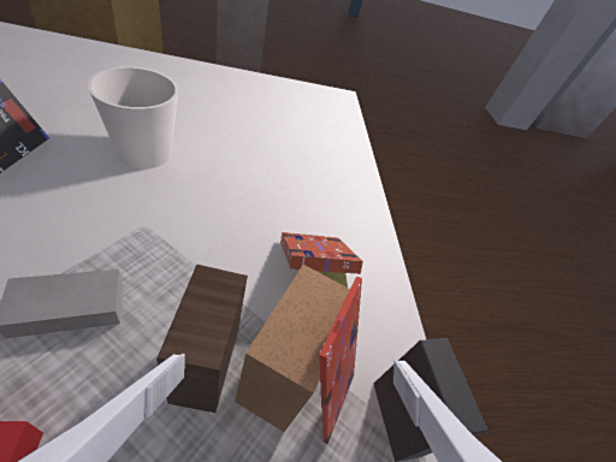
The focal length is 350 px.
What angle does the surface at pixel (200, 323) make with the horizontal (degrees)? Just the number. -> 0
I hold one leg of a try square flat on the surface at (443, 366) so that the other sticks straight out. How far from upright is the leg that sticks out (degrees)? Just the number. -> 0
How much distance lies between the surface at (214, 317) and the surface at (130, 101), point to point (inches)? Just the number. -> 13
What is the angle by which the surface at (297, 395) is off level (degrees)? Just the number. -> 90
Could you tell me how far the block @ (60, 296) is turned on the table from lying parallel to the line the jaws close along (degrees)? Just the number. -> 17
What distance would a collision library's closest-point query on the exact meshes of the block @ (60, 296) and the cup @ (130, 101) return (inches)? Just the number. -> 6
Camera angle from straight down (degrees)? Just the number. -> 43
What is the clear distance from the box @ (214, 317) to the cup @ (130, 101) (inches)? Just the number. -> 8
